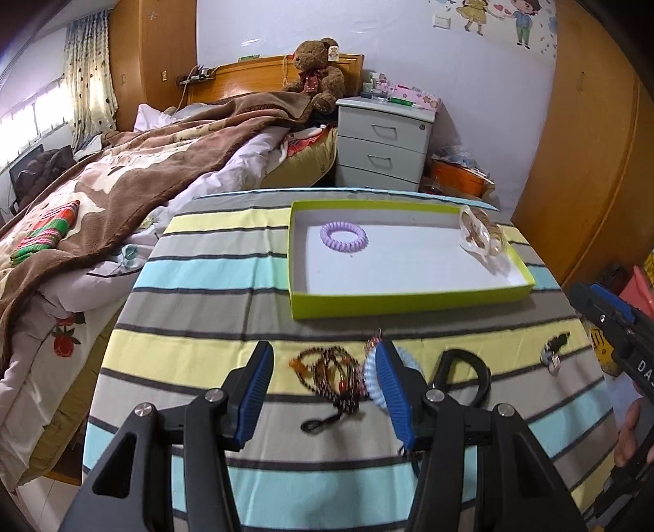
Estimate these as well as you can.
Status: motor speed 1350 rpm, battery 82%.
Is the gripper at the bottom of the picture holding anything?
No, its blue-tipped jaws are open and empty.
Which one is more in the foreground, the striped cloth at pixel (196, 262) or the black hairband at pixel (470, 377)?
The black hairband
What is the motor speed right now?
The motor speed is 1350 rpm.
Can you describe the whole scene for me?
This is a bedroom with a bed on the left, a brown teddy bear by the headboard and a grey nightstand next to it. In front is a surface covered in a striped cloth, with a green-edged tray and several hair ties and bands on it. Wooden cupboards stand at the sides, and a hand and another gripper show at the right edge.
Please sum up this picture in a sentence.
A gripper reaches over a striped surface with hair accessories and a shallow tray on it, in a bedroom.
